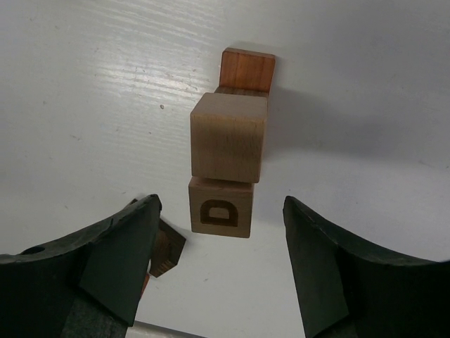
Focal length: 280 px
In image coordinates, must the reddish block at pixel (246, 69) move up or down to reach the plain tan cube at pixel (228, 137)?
down

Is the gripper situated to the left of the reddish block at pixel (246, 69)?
yes

